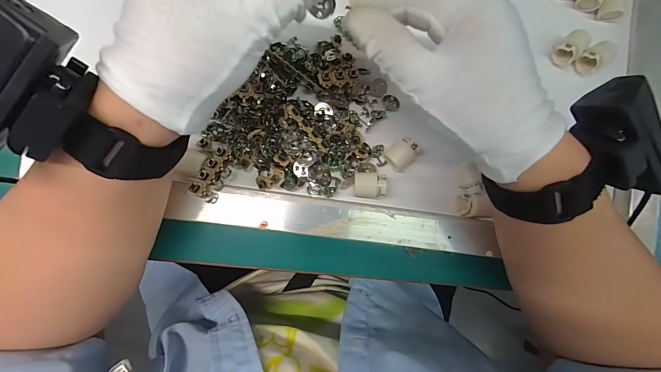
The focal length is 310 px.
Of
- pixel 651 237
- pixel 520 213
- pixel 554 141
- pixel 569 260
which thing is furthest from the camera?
pixel 651 237

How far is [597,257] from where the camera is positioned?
0.684ft

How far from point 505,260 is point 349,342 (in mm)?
136

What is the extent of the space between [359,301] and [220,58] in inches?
9.58

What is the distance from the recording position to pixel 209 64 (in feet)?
0.437

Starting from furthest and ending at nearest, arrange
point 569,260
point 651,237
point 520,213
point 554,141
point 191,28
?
1. point 651,237
2. point 569,260
3. point 520,213
4. point 554,141
5. point 191,28

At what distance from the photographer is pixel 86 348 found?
21.8cm

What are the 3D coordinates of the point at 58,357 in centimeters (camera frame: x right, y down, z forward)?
(-17.6, 11.1, 19.9)

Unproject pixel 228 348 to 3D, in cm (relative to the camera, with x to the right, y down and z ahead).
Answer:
(-7.0, 11.1, 21.0)

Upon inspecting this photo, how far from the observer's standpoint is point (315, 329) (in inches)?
10.85

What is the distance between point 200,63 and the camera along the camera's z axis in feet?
0.432

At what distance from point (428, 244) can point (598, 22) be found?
266 mm

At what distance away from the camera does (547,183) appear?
0.173 meters

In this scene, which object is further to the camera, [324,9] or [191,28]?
[324,9]

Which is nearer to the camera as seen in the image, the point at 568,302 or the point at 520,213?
the point at 520,213

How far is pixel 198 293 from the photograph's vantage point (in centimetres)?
37.3

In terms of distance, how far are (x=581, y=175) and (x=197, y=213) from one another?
29.2cm

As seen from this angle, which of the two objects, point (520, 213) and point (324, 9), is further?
point (520, 213)

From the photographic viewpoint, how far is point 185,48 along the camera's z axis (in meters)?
0.127

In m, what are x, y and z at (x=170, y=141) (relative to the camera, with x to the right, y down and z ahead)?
(-0.084, -0.023, 0.161)

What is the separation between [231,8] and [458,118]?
120 mm

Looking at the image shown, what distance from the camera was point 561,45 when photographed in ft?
0.888

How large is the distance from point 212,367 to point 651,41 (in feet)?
1.484
